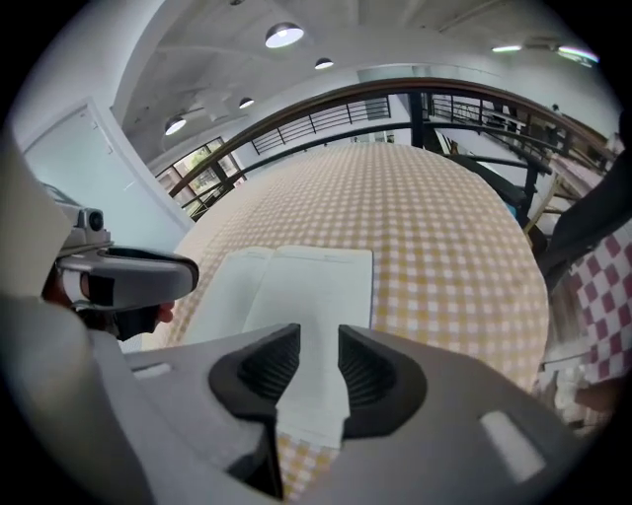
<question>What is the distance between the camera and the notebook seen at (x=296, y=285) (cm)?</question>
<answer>18.8</answer>
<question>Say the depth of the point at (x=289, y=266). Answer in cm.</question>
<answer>21.3</answer>
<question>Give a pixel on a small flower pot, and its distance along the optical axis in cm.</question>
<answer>Not found</answer>
